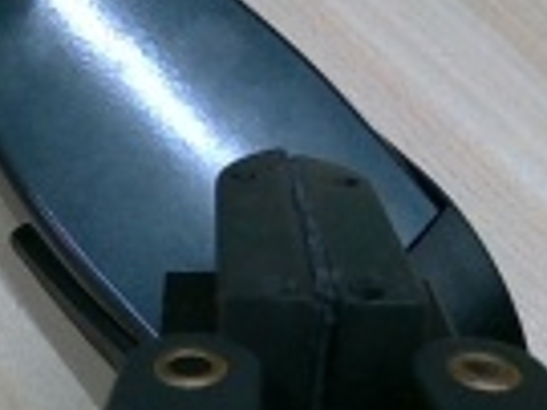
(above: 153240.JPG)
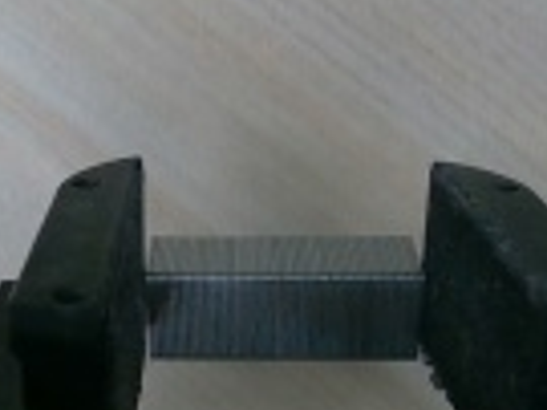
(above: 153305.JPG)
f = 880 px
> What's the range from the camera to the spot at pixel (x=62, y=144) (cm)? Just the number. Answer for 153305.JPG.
13.2
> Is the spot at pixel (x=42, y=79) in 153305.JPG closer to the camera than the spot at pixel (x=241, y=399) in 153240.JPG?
No.
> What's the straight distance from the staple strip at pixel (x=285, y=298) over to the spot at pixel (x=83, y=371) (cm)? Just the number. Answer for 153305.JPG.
3.0
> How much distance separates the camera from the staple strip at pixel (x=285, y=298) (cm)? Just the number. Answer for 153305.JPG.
9.6
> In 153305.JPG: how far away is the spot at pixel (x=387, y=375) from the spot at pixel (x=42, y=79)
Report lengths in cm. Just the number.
7.0
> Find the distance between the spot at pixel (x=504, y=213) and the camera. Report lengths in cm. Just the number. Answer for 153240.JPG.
14.3
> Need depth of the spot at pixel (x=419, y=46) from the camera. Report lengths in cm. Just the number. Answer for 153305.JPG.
13.3
